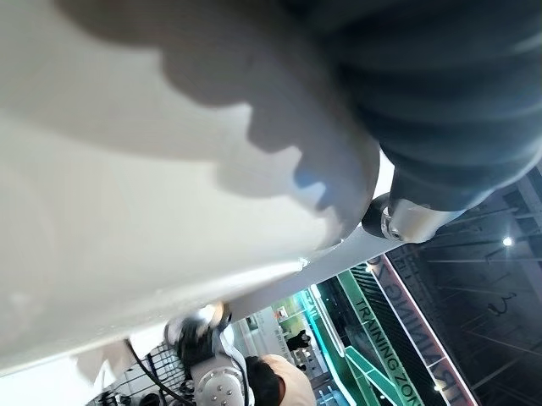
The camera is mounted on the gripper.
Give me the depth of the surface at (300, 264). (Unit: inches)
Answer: About 4.2 in
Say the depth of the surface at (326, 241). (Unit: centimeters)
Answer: About 10.0 cm
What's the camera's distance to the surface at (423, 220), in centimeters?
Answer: About 9.2 cm
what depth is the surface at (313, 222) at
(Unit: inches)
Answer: About 3.5 in
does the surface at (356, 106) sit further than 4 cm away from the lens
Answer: Yes
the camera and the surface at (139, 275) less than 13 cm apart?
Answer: Yes
